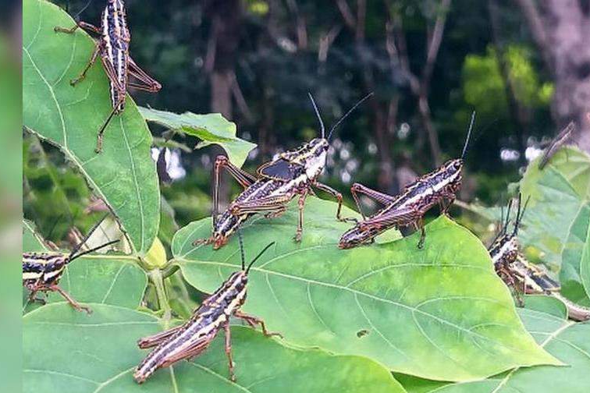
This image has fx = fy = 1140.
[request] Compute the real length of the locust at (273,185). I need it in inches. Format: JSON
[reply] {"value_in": 2.9}
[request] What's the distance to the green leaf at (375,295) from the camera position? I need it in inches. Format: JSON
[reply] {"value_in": 12.3}
